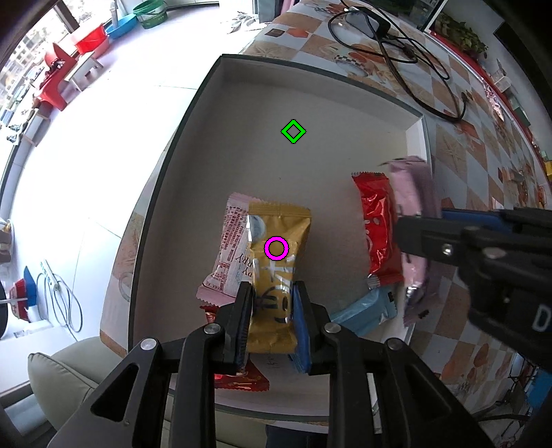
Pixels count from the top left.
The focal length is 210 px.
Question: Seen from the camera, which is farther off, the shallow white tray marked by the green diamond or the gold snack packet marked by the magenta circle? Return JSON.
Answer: {"answer": "shallow white tray"}

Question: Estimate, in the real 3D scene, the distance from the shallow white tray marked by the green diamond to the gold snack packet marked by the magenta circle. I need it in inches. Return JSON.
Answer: {"answer_in": 4.9}

